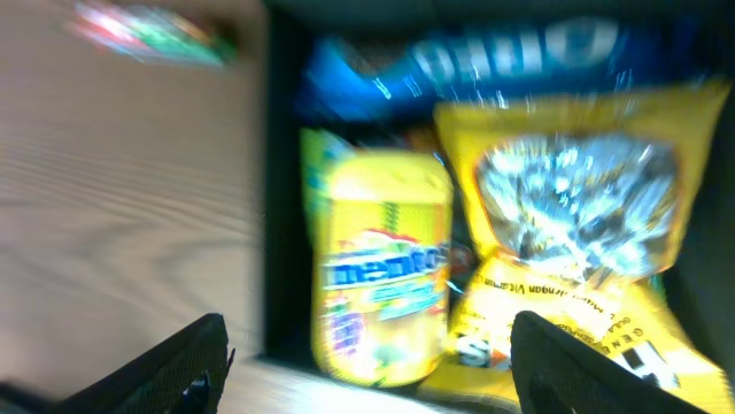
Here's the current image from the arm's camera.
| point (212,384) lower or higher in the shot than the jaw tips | Lower |
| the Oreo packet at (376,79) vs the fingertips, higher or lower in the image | Higher |
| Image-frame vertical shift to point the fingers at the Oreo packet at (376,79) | Up |
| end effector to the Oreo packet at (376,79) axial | 127 mm |
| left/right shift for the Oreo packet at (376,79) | Right: 5 mm |
